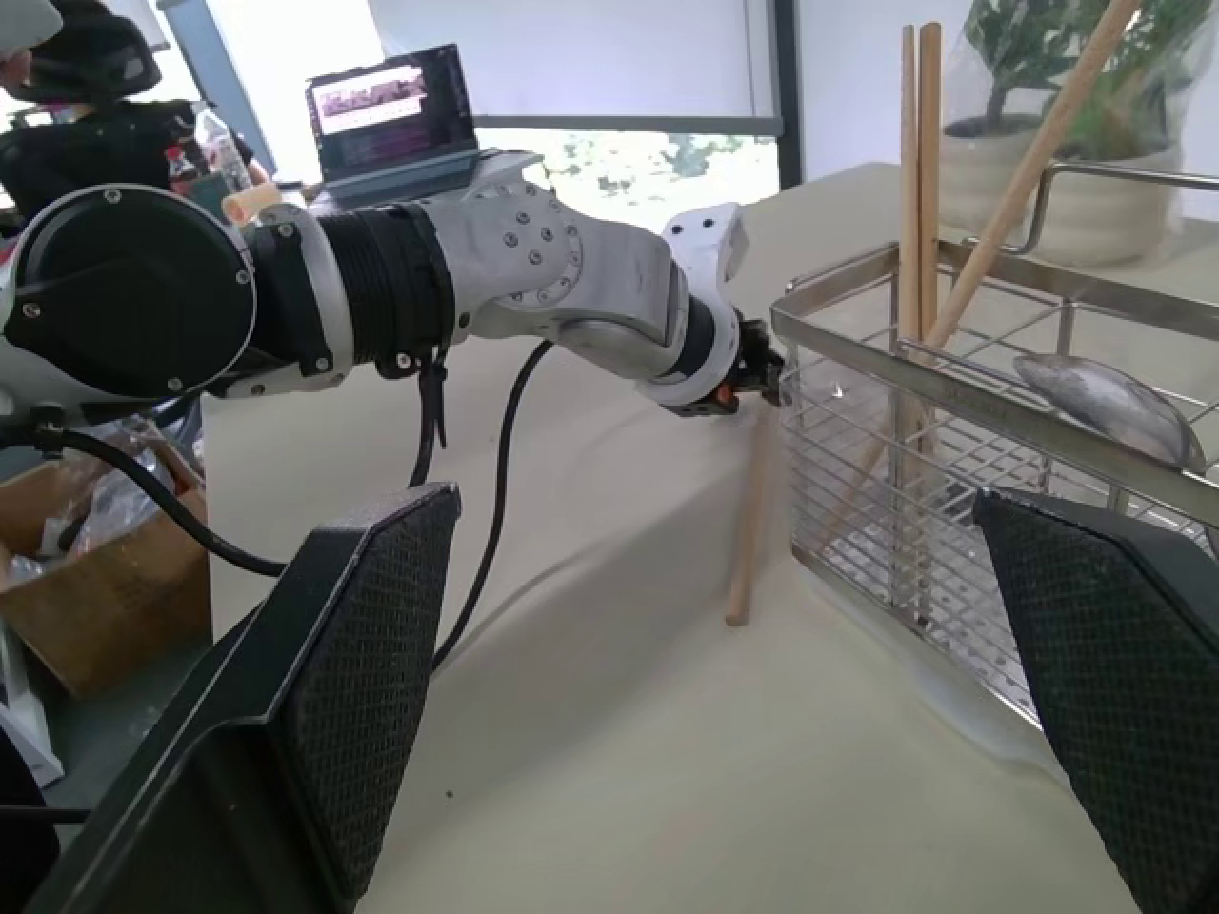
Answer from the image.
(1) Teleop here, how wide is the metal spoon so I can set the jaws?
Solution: 1.6 centimetres
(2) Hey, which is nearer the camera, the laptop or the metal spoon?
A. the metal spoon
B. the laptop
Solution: A
